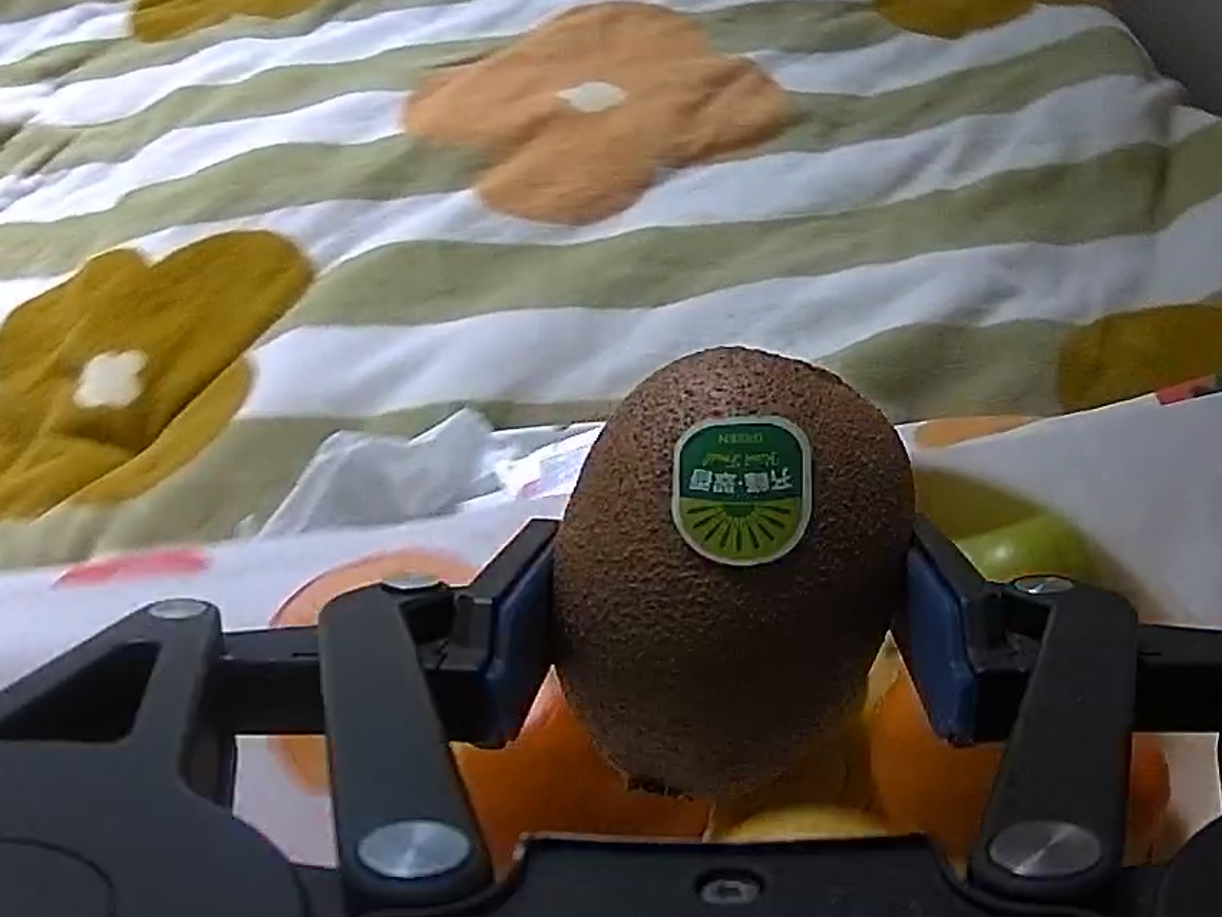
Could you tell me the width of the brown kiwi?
43 millimetres
